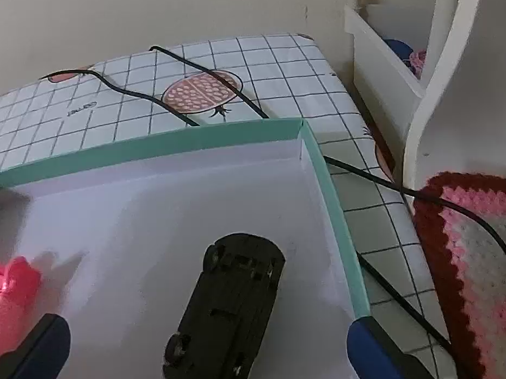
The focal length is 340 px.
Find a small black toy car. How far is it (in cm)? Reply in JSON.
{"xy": [210, 357], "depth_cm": 12.2}
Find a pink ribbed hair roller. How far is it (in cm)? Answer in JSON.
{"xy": [10, 288], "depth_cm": 15.8}
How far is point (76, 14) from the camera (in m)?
0.352
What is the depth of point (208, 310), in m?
0.134
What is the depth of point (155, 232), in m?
0.191
